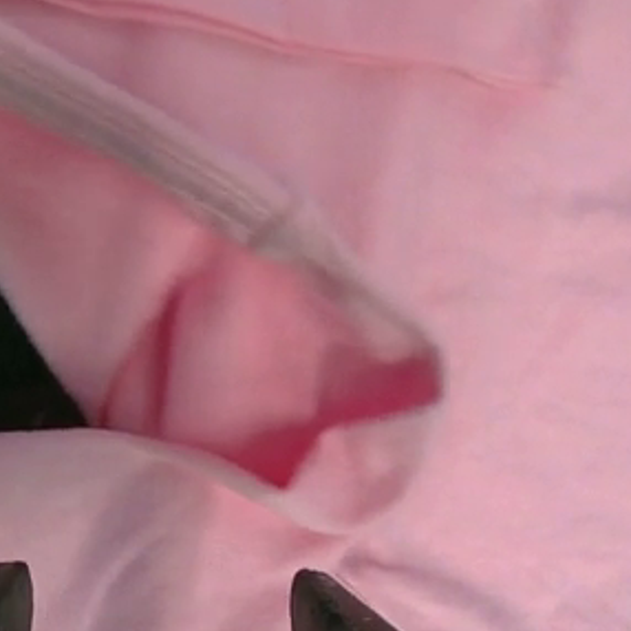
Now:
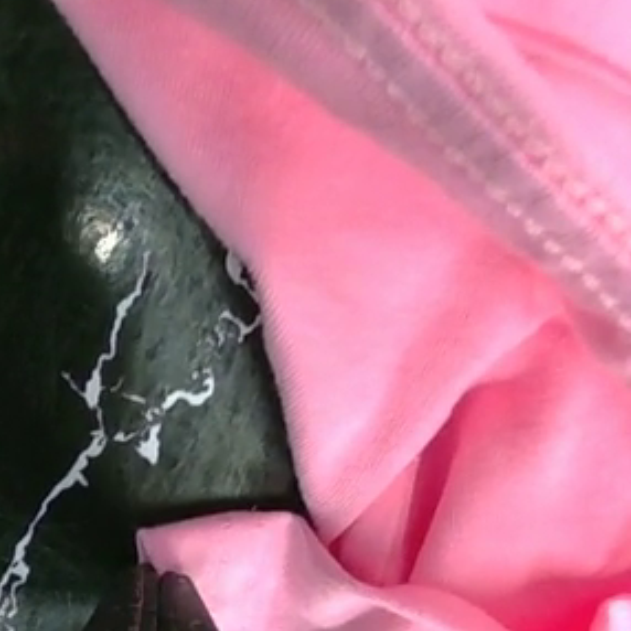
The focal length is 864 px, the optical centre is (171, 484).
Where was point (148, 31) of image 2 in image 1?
out of view
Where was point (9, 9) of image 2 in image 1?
out of view
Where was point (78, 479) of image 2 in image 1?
out of view
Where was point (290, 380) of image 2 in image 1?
[27, 299]
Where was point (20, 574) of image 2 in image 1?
out of view
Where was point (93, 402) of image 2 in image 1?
out of view
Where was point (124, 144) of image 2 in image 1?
out of view
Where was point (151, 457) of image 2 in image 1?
out of view
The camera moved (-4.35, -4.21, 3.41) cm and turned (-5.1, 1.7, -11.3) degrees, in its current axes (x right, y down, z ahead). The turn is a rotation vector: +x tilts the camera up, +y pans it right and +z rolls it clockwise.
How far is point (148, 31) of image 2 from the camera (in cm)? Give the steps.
Same point in image 1: out of view, so can't triangulate
Estimated depth ≈ 11.1 cm
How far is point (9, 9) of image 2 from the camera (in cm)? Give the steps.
Same point in image 1: out of view, so can't triangulate
Estimated depth ≈ 10.9 cm
